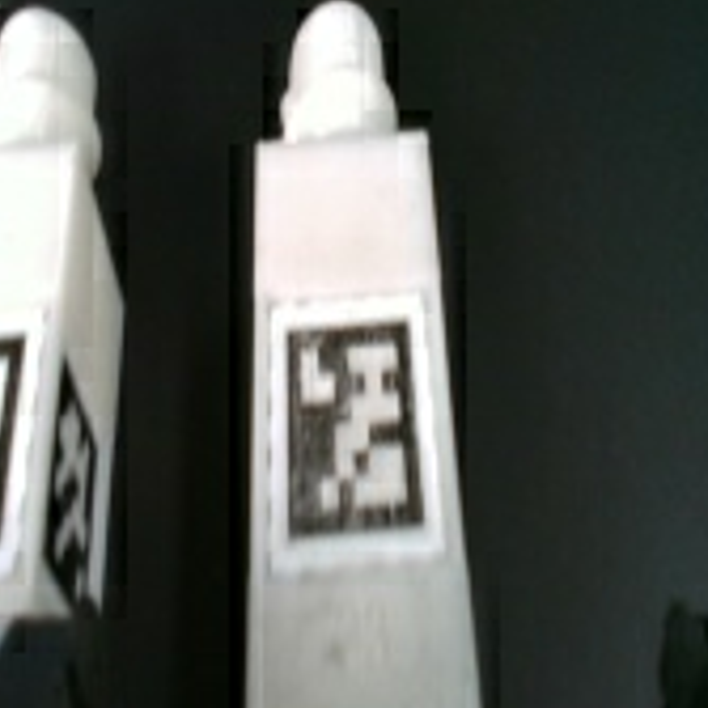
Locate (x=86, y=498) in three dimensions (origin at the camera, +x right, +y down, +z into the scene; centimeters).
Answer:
(-4.6, 1.4, 11.4)

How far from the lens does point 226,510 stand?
0.420ft

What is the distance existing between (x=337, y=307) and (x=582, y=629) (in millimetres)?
57

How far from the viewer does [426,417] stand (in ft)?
0.325

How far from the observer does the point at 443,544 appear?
0.305 ft

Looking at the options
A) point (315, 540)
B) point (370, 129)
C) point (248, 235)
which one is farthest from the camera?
point (248, 235)

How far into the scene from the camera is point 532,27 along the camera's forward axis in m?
0.166

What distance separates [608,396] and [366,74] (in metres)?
0.061

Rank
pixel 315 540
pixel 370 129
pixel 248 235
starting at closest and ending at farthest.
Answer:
pixel 315 540 < pixel 370 129 < pixel 248 235

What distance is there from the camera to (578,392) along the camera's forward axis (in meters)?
0.137

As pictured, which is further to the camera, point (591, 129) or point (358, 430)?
point (591, 129)

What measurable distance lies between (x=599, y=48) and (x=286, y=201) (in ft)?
0.306

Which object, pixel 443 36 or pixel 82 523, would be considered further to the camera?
pixel 443 36

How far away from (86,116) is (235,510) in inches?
2.14

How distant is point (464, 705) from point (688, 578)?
0.205 ft

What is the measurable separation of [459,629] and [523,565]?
4.1 cm

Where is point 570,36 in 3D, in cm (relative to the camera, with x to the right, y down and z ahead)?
(5.3, -4.4, 16.6)

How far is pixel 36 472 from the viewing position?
9.6 cm

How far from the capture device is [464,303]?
5.63 inches

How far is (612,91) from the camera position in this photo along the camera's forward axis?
0.161 m

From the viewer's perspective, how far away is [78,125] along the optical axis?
13.0cm

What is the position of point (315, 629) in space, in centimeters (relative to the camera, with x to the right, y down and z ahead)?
(-0.5, 2.0, 8.9)
